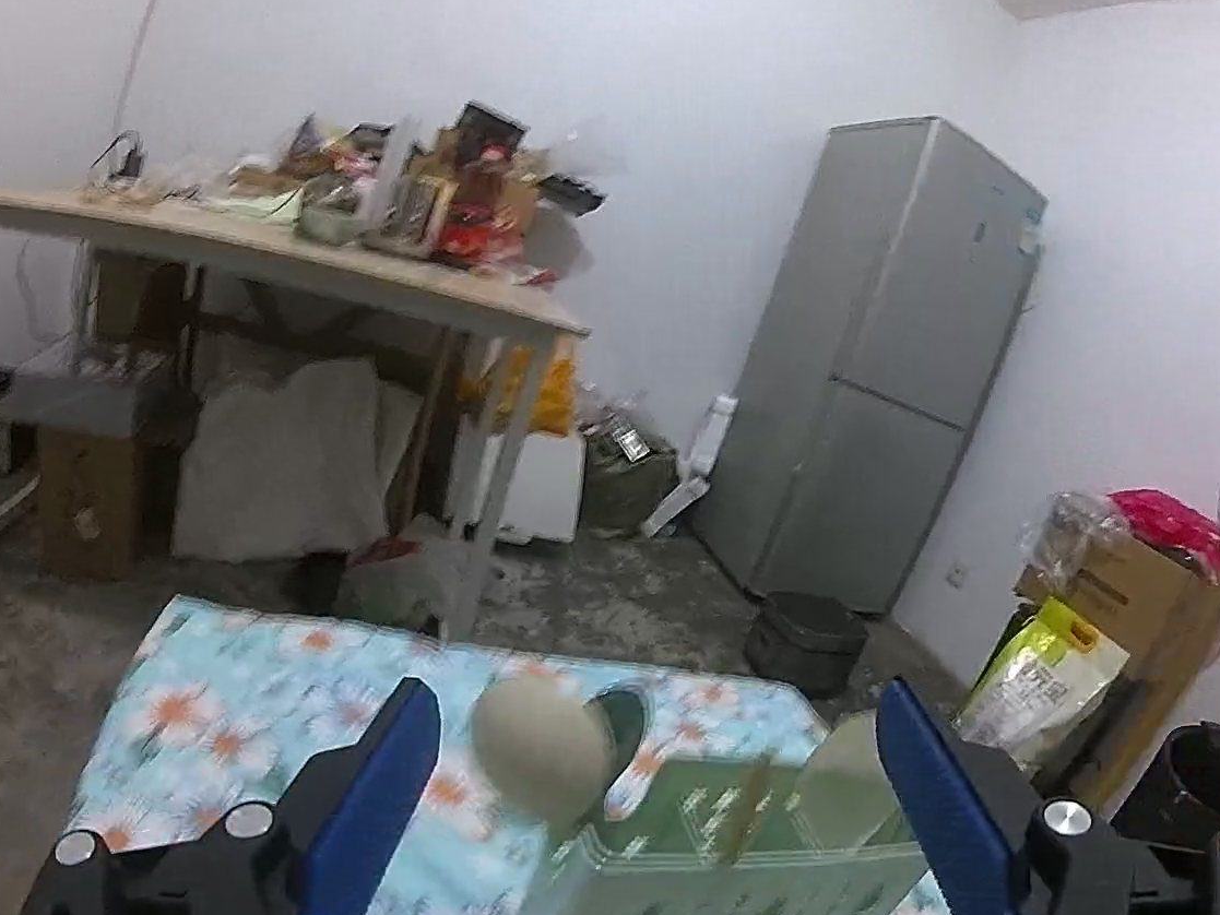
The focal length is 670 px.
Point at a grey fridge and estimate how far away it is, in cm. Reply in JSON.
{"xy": [887, 366], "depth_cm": 190.2}
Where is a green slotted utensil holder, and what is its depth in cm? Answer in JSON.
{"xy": [712, 901], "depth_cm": 22.7}
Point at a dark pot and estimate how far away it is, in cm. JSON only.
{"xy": [805, 639], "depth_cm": 157.8}
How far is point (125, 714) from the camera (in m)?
0.301
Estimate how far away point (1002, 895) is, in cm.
6.9
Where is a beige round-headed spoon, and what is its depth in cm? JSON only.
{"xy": [537, 748], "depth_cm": 22.6}
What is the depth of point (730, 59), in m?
1.972
